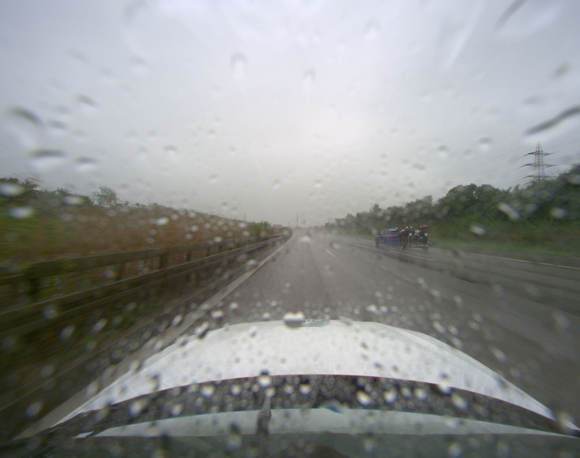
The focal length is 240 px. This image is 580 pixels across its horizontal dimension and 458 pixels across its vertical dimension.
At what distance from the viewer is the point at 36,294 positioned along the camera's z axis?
302cm

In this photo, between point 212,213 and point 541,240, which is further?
point 541,240

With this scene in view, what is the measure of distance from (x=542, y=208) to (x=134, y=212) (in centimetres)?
2754

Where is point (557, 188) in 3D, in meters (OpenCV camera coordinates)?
(20.91, -3.11, 17.57)

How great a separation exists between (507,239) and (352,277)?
20.0m

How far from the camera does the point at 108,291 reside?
3.76m

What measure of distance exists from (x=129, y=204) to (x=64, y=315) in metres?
2.99

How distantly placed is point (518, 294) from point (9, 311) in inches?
336

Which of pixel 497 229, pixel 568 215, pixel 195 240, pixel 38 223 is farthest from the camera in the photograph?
pixel 497 229

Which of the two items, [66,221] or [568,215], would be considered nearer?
[66,221]

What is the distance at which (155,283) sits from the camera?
4.83 metres

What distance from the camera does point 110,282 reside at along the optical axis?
3.85 meters

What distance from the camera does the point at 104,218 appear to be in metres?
4.58

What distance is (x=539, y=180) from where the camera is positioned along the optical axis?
65.2 feet

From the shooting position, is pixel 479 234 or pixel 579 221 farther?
pixel 479 234

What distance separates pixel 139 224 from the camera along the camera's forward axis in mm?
5423

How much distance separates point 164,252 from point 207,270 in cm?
316

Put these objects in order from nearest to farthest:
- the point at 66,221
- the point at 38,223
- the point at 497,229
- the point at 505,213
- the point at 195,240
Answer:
the point at 38,223, the point at 66,221, the point at 195,240, the point at 497,229, the point at 505,213

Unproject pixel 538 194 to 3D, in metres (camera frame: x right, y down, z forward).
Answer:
(20.68, -2.82, 18.81)

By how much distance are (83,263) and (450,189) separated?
34.8m

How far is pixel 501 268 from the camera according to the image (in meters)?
8.46

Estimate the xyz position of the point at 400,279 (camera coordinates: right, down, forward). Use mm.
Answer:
(3341, 1511, 7052)

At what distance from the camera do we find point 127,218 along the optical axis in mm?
5583
